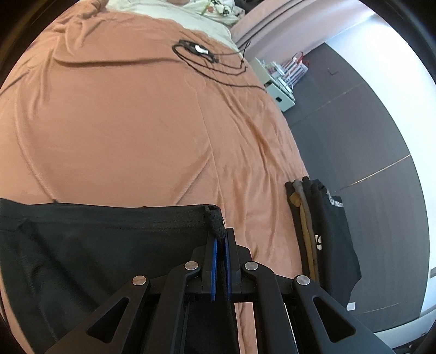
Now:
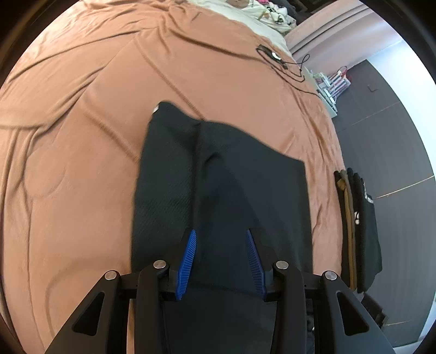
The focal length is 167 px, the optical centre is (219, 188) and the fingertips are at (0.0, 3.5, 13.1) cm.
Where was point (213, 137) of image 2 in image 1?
[38, 232]
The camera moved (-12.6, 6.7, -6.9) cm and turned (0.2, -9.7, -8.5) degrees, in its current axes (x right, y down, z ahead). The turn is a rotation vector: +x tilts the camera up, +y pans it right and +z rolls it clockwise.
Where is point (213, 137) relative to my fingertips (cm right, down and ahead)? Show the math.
Same point in image 1: (38, 232)
Lens distortion: too large to triangulate
Estimated depth ~ 16.2 cm
Right of the camera ~ -0.6 cm
Down from the camera ~ -5.2 cm
From the fingertips = (right, down, depth) - fingertips = (-0.6, -5.2, 16.2) - (0.0, 3.5, 13.1) = (-0.6, -8.7, 3.1) cm
Between the fingers? no
